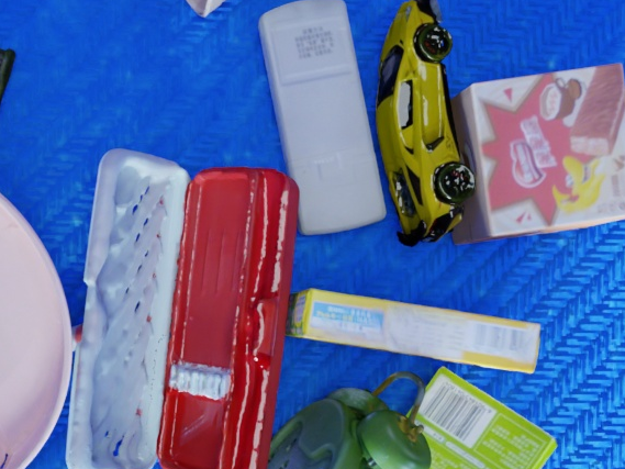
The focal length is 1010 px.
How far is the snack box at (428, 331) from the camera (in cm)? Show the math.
Edge pixels: (290, 310), (538, 349)
Real size ≈ 15.5 cm
Size in the image = √((538 - 290)² + (349 - 310)²) = 251 px
Depth = focal length × real size / size in the image = 1010 × 15.5 / 251 = 62.4 cm
